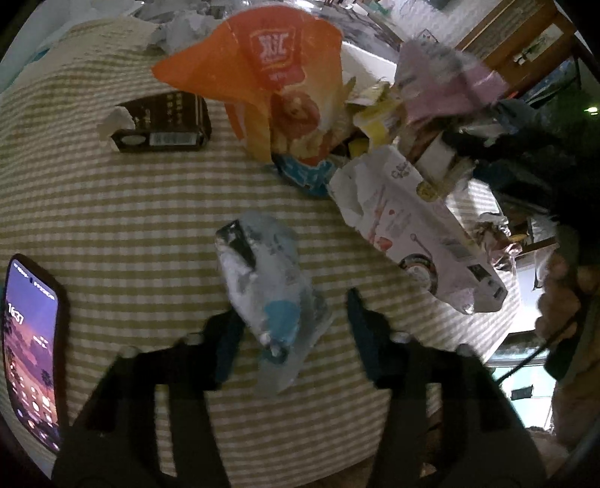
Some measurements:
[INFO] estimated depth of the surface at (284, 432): 11.1 cm
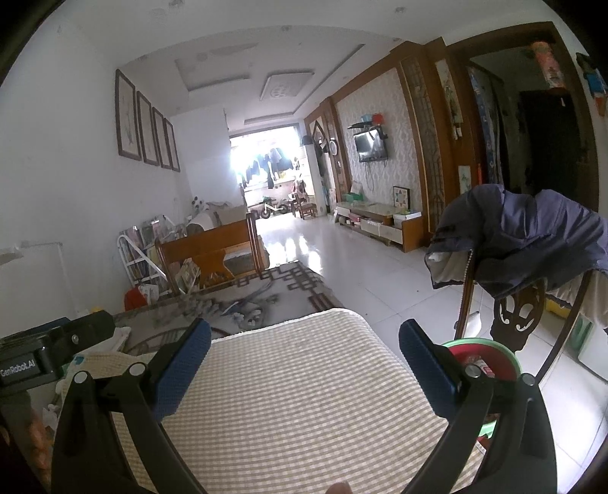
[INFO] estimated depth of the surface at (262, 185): 537.8 cm
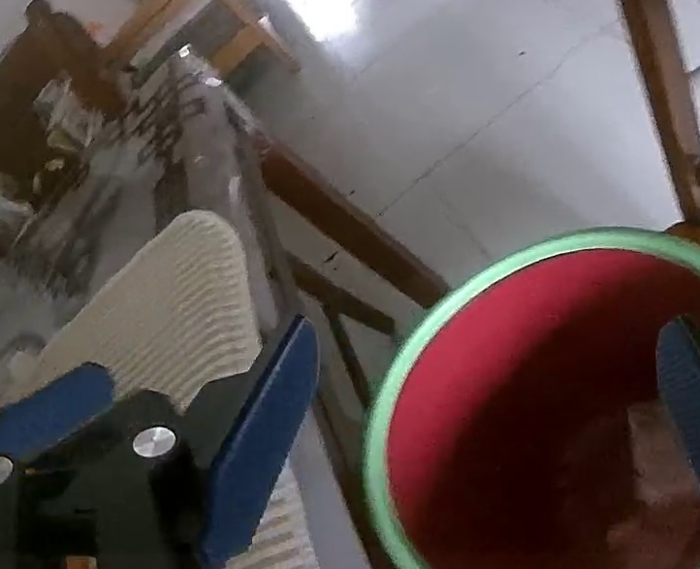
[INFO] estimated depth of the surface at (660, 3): 38.4 cm
